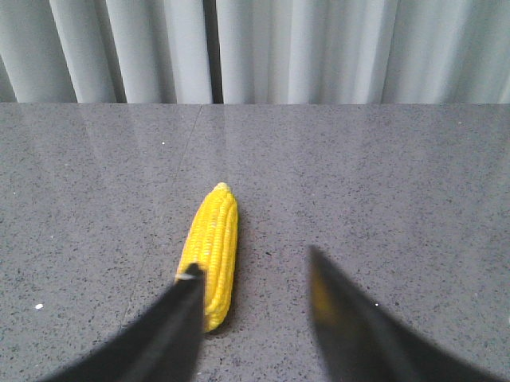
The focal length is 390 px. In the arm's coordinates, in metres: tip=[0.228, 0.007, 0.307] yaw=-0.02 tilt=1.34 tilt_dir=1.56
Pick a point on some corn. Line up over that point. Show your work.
Corn: at (211, 242)
Where the gripper would land: below the picture
Gap right in the picture ≈ -0.050 m
Gap up in the picture ≈ 0.175 m
Picture right, in the arm's axes = (cos(yaw), sin(yaw)) = (cos(-0.02), sin(-0.02)) = (1.000, -0.020)
Picture up, in the arm's axes = (-sin(yaw), cos(yaw)) = (0.020, 1.000)
Move = gap right · picture right + gap up · picture up = -0.050 · (1.000, -0.020) + 0.175 · (0.020, 1.000) = (-0.046, 0.176) m
New position = tip + move = (0.228, 0.007) + (-0.046, 0.176) = (0.182, 0.183) m
Length of the move = √((-0.046)² + 0.176²) = 0.182 m
Lined up already (within 0.02 m)? 0.182 ≥ 0.02, so no
